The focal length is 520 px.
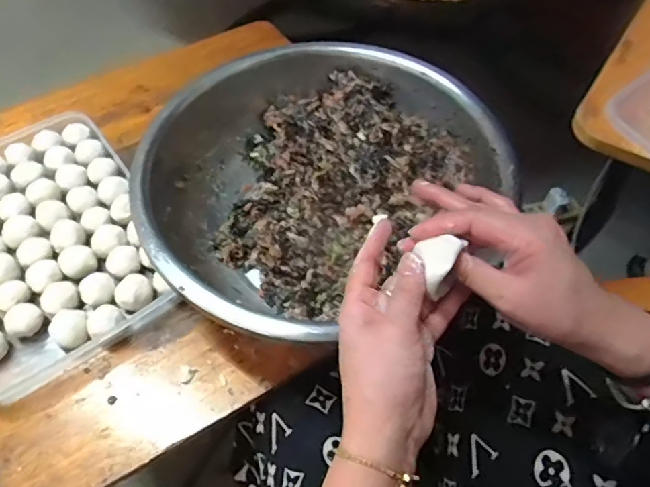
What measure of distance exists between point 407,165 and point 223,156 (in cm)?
25.0

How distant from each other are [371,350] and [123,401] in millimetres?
327

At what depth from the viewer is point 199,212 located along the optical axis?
0.627 meters

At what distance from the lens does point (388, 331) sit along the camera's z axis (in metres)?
0.323

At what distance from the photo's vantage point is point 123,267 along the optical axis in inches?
23.10

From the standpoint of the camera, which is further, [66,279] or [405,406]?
[66,279]

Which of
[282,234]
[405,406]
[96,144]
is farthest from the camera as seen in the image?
[96,144]

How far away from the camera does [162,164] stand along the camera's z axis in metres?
0.594

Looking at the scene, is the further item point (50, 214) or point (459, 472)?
point (50, 214)

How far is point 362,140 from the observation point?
0.613 meters

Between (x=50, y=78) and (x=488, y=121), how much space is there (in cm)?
169.4

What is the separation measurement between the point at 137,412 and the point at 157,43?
1.608 metres

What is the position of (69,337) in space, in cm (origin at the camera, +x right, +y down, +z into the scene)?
(-26.4, 9.7, 52.6)

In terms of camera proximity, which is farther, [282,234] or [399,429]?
[282,234]

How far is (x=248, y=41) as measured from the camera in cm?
86.3

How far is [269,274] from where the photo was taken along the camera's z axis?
1.954ft

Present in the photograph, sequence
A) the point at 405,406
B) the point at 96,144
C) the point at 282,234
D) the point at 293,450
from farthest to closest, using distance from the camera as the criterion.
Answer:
the point at 96,144
the point at 282,234
the point at 293,450
the point at 405,406

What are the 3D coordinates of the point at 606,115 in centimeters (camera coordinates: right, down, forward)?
(25.9, -11.9, 49.6)

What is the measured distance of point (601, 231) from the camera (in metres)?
1.251

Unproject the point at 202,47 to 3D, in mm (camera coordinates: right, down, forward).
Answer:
(-207, -331, 854)

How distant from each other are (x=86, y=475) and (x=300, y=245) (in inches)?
12.04

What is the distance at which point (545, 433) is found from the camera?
0.519m

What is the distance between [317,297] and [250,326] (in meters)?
0.131
